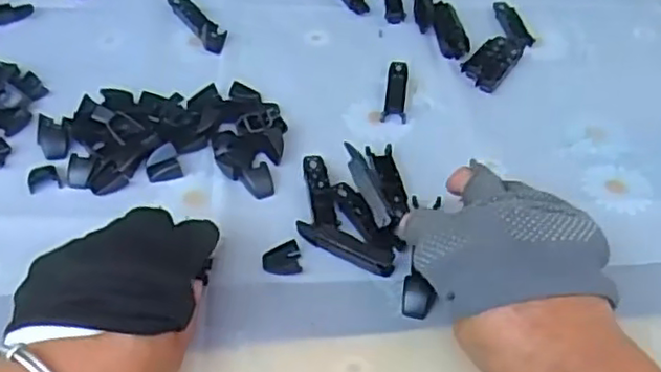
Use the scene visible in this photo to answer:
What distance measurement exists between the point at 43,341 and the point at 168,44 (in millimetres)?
307

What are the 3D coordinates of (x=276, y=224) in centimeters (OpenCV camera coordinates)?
(-3.4, 2.4, 43.1)

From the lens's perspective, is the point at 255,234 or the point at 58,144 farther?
the point at 58,144

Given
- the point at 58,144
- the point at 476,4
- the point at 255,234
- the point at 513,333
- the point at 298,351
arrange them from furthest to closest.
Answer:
1. the point at 476,4
2. the point at 58,144
3. the point at 255,234
4. the point at 298,351
5. the point at 513,333

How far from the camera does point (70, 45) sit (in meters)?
0.541

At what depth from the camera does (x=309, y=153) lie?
475 millimetres

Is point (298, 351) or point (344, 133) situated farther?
point (344, 133)

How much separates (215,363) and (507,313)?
6.18 inches

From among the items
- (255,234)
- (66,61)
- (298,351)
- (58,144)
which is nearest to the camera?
(298,351)

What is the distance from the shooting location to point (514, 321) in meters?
0.330

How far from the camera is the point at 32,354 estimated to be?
0.976ft

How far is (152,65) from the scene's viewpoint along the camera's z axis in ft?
1.751

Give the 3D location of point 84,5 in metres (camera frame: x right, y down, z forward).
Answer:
(-0.208, -0.152, 0.582)

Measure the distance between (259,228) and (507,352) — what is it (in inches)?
6.70

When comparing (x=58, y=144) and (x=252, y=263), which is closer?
(x=252, y=263)

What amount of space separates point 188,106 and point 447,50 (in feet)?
0.705

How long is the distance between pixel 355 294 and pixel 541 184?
15.4 cm

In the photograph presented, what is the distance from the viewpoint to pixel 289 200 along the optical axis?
1.464 feet

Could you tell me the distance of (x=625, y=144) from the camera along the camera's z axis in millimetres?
502

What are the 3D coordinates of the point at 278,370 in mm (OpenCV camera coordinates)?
(-28, 99, 370)

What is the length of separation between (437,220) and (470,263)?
0.118ft

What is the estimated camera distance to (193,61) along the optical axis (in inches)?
21.17

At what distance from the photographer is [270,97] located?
518mm
